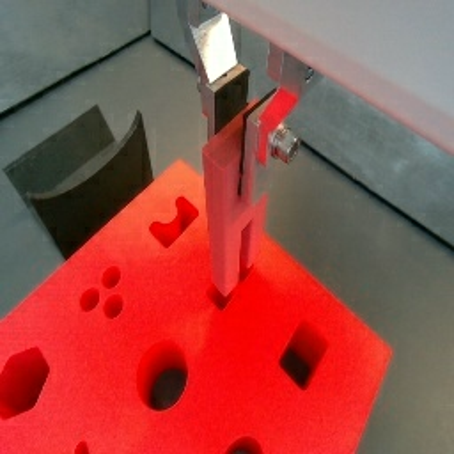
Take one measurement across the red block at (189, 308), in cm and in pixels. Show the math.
Physical size ≈ 25.3 cm
Endpoints: (16, 308), (346, 308)
Size in the image = 346 − 16 = 330 px
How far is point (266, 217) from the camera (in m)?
0.317
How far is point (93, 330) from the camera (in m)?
0.202
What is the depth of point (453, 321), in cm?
26.3
